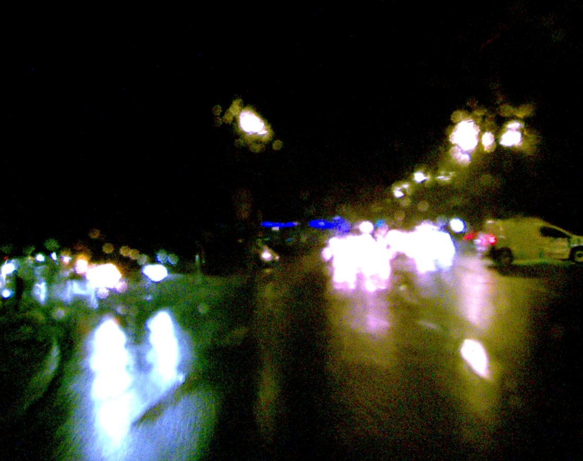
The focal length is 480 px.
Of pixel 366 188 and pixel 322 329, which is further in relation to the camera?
pixel 366 188

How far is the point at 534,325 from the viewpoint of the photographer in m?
7.99

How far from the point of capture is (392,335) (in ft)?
25.7

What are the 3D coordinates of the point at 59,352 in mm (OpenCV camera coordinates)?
(-3803, 1989, 7770)

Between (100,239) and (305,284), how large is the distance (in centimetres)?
5846

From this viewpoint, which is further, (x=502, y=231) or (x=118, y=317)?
(x=502, y=231)

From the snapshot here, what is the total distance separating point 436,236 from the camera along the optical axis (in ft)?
161

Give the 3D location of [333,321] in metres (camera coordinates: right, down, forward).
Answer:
(0.83, 1.76, 9.35)

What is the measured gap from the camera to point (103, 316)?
12046 millimetres

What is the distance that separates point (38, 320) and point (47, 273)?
23.6 meters

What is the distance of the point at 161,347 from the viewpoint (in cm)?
786

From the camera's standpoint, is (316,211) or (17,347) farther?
(316,211)

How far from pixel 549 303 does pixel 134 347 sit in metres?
8.33

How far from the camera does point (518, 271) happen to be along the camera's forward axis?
64.5 ft

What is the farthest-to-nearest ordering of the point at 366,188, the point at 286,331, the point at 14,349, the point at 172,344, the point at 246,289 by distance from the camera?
the point at 366,188 > the point at 246,289 > the point at 286,331 > the point at 172,344 > the point at 14,349

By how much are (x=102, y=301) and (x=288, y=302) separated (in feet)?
15.7

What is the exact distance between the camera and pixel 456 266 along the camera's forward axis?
20155 millimetres

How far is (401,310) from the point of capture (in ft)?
33.5

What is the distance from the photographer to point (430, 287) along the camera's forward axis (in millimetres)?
13584

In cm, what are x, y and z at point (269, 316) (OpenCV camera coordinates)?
(-46, 184, 1035)

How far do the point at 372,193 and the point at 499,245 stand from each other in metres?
26.0

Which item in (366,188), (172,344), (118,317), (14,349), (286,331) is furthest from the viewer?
(366,188)

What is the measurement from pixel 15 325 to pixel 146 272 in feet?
13.8
